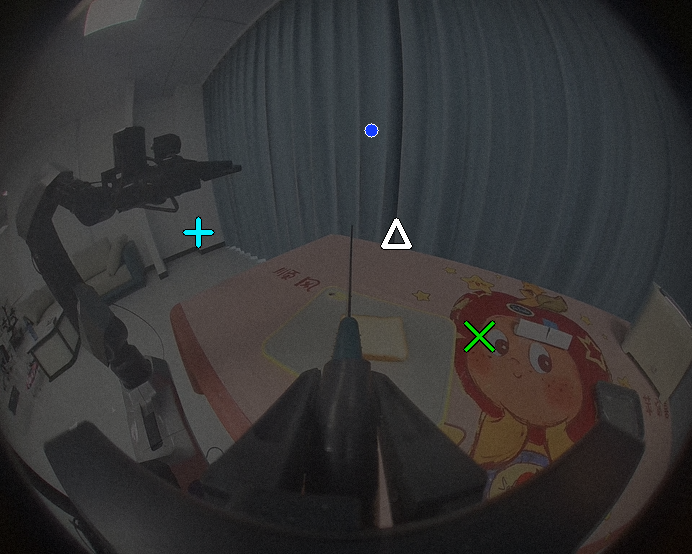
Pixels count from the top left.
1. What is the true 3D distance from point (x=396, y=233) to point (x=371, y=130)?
609 mm.
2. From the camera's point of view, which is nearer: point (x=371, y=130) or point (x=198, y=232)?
Point (x=371, y=130).
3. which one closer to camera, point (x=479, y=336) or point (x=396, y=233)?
Point (x=479, y=336).
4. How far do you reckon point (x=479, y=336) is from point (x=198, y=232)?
3639 mm.
